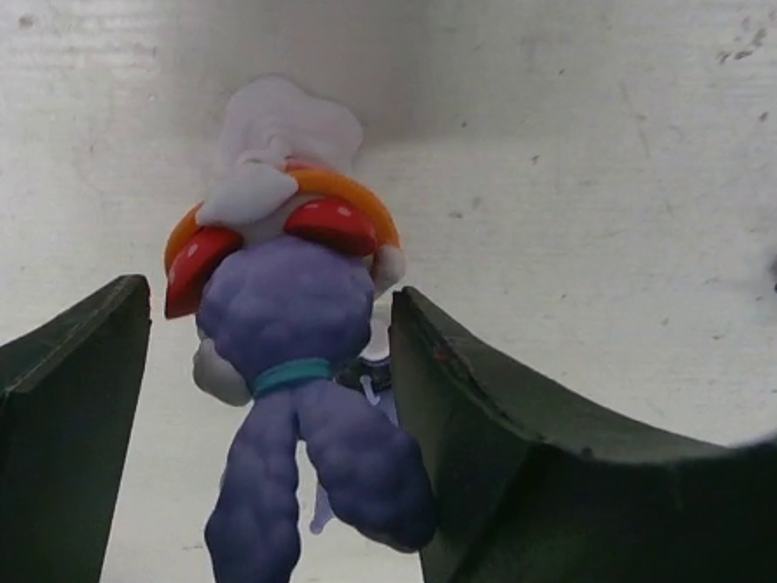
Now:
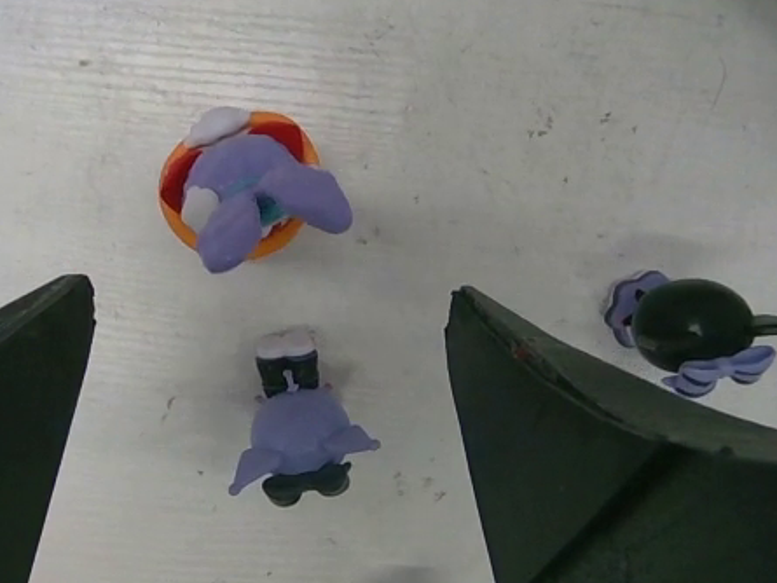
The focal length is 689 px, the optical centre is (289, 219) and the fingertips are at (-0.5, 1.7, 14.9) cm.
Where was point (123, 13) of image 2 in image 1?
out of view
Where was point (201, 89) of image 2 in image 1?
[210, 43]
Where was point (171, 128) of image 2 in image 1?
[176, 99]
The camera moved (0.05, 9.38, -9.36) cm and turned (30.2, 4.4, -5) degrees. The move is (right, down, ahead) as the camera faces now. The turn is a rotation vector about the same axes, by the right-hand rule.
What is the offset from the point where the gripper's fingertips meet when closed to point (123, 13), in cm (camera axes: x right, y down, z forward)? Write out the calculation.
Same point in image 1: out of view, so can't triangulate
Estimated depth ≈ 25.8 cm
Right of the camera = (x − centre x) × depth / focal length = (123 − 289) × 25.8 / 689 = -6.2 cm
Down from the camera = (y − centre y) × depth / focal length = (13 − 219) × 25.8 / 689 = -7.7 cm
From the fingertips = (right, down, depth) − fingertips = (-6.2, -7.7, 25.8) − (-0.5, 1.7, 14.9) = (-5.7, -9.4, 10.9) cm
Between the fingers? no
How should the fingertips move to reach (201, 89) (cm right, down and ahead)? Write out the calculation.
Same point in image 1: (210, 43)
Lens distortion: small
Corrected for the turn = (210, 43) rotated by (-30.2, -4.4, 5) degrees = (154, 406)
Disparity in y = 406 − 89 = 317 px
Pixels from centre = 406 − 219 = 187 px
Depth = (focal length × move down − pixels from centre × move ahead) / disparity = (689 × 9.38 − 187 × (-9.36)) / 317 = (6462.82 − (-1750.32)) / 317 = 8213.14 / 317 = 25.9 cm
Right of the camera = (x − centre x) × depth / focal length = (201 − 289) × 25.9 / 689 = -3.3 cm
Down from the camera = (y − centre y) × depth / focal length = (89 − 219) × 25.9 / 689 = -4.9 cm
From the fingertips = (right, down, depth) − fingertips = (-3.3, -4.9, 25.9) − (-0.5, 1.7, 14.9) = (-2.8, -6.6, 11.0) cm
Between the fingers? no
